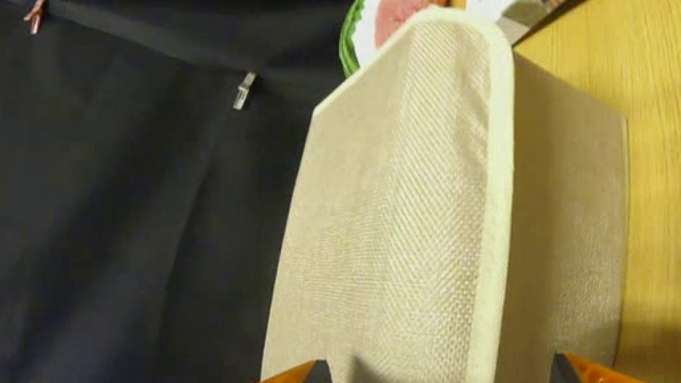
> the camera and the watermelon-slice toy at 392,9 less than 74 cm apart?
Yes
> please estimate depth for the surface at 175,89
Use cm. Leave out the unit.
111.6
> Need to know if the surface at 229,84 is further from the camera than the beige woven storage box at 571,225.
Yes
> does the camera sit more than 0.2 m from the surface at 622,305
Yes
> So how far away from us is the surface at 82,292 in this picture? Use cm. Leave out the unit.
92.6
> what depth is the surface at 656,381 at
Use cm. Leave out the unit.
19.6
